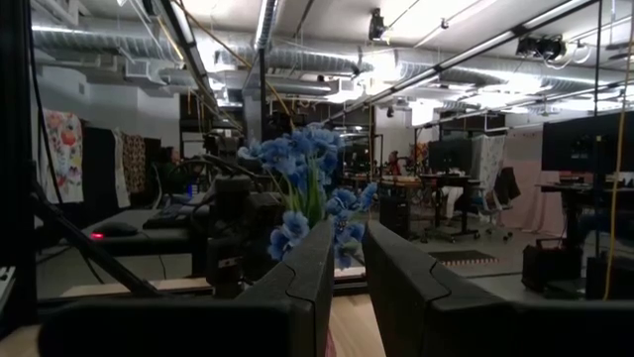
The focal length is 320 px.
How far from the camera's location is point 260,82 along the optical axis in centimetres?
100.5

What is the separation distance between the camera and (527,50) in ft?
14.37

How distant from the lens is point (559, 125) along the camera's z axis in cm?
253.6

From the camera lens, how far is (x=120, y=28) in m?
3.81

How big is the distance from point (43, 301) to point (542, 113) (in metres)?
6.41

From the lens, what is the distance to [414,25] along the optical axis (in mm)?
4055

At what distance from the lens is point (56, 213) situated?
562mm

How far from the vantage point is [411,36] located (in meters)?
4.29

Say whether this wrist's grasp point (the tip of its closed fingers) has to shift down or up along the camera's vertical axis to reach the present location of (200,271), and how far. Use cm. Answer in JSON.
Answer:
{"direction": "down", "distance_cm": 22.7}

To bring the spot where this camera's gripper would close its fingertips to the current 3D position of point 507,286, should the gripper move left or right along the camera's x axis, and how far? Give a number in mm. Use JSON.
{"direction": "right", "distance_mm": 1643}

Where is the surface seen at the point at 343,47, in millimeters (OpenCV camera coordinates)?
(333, -1872, 4524)

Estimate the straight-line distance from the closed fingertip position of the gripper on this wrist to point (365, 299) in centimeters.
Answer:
63.2

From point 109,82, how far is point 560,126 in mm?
5569

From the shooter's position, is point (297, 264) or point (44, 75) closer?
point (297, 264)

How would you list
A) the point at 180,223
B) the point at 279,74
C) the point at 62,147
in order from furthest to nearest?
the point at 279,74 → the point at 62,147 → the point at 180,223

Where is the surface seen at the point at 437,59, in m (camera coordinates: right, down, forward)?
(1.690, -1.716, 4.586)

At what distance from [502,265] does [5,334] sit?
3774 millimetres

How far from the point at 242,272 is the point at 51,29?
4710mm

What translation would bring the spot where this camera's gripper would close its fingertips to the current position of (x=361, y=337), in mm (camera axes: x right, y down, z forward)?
(59, 248, 429)

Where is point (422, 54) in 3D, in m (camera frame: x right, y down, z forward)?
(1.473, -1.797, 4.576)

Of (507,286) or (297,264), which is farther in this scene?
(507,286)

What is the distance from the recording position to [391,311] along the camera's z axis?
76 mm

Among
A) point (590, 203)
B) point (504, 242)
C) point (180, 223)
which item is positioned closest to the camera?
point (180, 223)

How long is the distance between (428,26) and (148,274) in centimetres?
429.0

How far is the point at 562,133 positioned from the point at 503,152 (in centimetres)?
238.3

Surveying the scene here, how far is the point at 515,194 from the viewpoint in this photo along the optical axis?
14.569 feet

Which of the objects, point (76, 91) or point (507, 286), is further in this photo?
point (76, 91)
